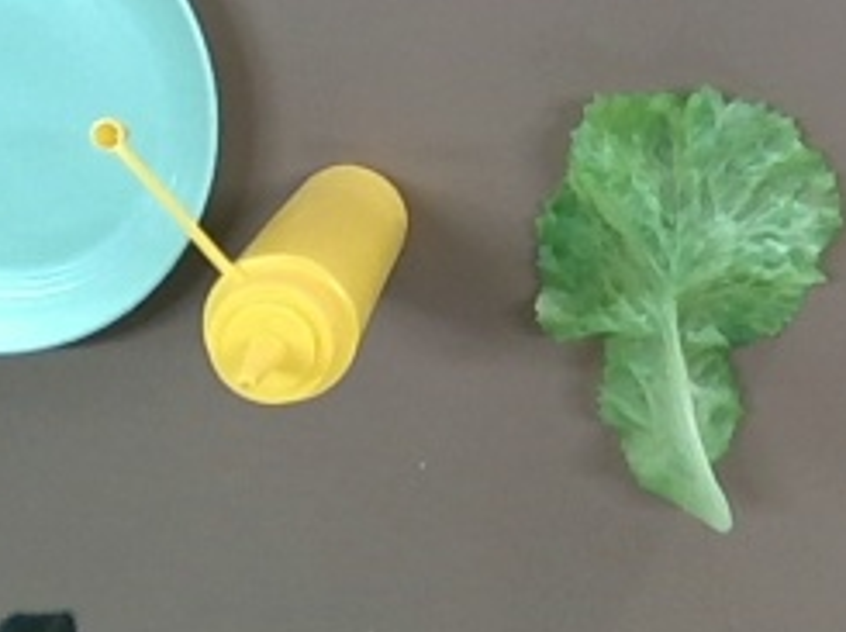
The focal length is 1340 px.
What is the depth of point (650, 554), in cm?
56.7
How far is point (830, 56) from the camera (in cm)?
52.2
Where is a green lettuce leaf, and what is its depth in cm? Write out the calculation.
Position in the image: (688, 229)
Edge pixels: (612, 430), (736, 101)
Span in the image = sqrt((736 - 612)^2 + (430 - 101)^2) = 352 px
Physical span ≈ 14.1 cm
Distance = focal length * physical span / span in the image = 1340 * 14.1 / 352 = 53.7 cm
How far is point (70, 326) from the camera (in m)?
0.532
